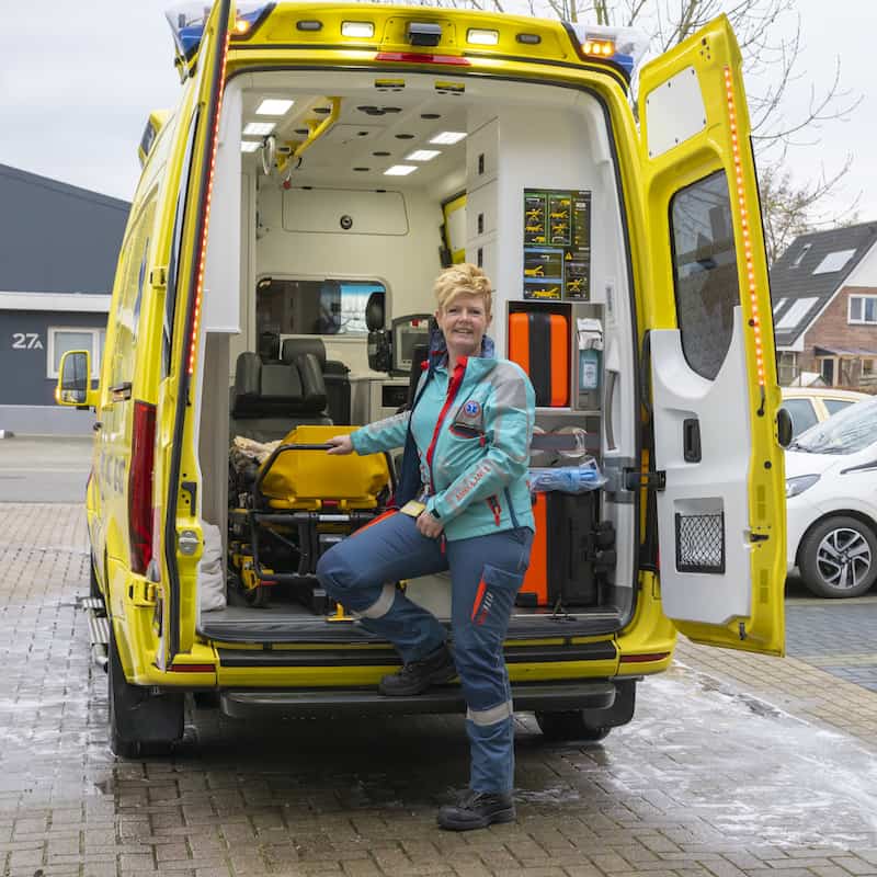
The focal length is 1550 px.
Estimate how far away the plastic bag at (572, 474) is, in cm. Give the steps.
Edge pixels: (530, 485), (602, 474)
Physical span ≈ 28.9 cm
Span in pixels = √((602 − 530)² + (485 − 474)²) = 73 px
Distance = focal length × physical span / span in pixels = 1550 × 28.9 / 73 = 613.6 cm
